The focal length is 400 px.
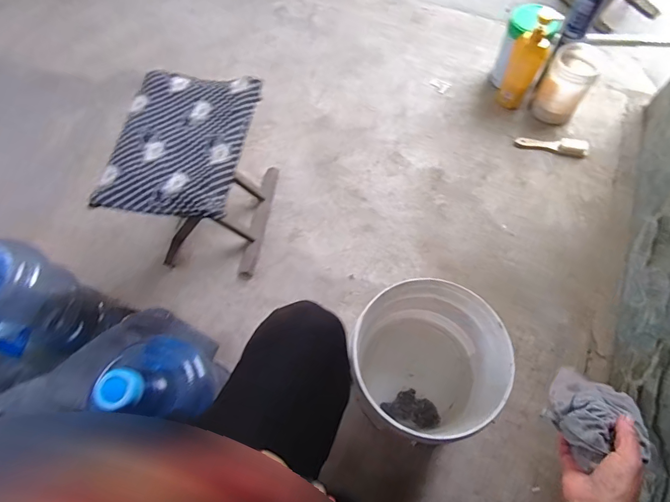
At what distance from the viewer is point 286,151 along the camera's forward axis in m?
1.14

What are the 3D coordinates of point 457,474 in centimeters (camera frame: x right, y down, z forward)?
(24.5, 44.9, 80.0)

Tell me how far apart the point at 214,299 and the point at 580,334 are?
84.1cm

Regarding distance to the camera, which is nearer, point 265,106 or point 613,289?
point 613,289

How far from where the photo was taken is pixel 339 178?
110.6 cm

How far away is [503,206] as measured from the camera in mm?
1035

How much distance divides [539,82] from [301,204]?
2.580 feet

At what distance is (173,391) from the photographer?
2.042 feet

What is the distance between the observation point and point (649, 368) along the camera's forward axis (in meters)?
0.74

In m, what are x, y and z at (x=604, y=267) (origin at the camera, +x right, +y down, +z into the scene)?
(0.647, 0.039, 0.957)

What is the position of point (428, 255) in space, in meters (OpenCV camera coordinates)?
(0.235, 0.012, 0.995)

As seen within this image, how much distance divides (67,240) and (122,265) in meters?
0.18

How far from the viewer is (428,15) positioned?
1384mm

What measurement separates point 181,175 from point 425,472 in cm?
74.6

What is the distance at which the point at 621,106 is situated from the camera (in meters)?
1.16

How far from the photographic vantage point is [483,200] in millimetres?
1047

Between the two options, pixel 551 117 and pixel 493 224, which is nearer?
pixel 493 224

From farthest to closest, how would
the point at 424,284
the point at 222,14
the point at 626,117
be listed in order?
the point at 222,14
the point at 626,117
the point at 424,284

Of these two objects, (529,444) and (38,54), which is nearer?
(529,444)

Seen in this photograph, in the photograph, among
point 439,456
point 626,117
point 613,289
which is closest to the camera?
point 439,456

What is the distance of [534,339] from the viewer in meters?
0.90

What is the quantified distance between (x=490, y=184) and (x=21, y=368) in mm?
1191

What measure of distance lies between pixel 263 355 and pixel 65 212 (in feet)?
2.77
